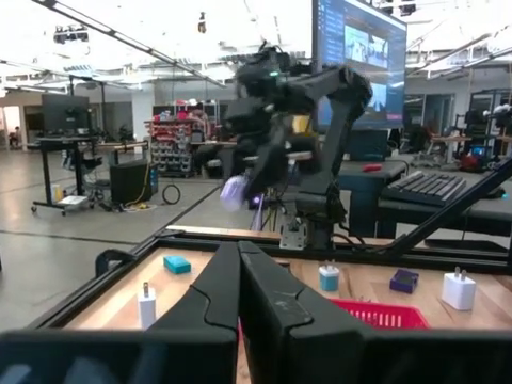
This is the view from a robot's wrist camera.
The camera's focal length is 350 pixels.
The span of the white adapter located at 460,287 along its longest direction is 2.4 in.
